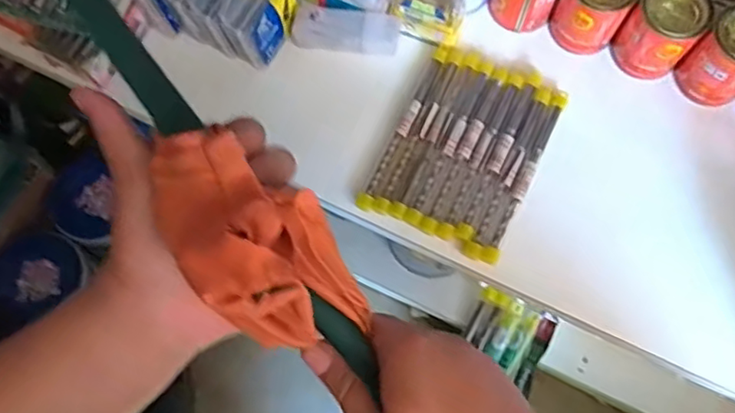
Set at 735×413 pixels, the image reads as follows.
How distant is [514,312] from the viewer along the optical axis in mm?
749

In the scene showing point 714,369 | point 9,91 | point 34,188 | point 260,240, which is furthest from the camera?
point 9,91

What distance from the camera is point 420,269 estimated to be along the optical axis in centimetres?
76.4

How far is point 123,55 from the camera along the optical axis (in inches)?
12.11

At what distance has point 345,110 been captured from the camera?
51.9cm

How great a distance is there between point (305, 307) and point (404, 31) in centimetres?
33.9

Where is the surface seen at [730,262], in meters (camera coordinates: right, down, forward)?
(0.285, 0.044, 0.480)

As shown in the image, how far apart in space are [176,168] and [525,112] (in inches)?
13.02

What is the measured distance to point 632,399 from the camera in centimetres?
73.5

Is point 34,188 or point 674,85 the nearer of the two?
point 674,85

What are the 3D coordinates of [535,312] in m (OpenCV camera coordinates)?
(0.205, 0.129, 0.744)

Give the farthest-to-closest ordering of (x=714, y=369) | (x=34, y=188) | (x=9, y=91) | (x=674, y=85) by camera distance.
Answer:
(x=9, y=91), (x=34, y=188), (x=674, y=85), (x=714, y=369)

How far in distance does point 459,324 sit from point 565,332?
0.420 feet

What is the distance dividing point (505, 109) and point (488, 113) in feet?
0.049

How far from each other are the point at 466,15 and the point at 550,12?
0.241ft

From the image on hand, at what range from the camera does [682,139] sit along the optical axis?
1.729 ft

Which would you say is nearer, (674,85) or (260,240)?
(260,240)

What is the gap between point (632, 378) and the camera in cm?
73.1

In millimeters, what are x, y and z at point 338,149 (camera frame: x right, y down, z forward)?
(-24, -48, 509)

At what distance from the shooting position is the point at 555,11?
0.530 m

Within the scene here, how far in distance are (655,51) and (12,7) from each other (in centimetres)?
53.1

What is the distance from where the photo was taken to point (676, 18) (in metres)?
0.483

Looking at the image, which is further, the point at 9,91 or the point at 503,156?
the point at 9,91
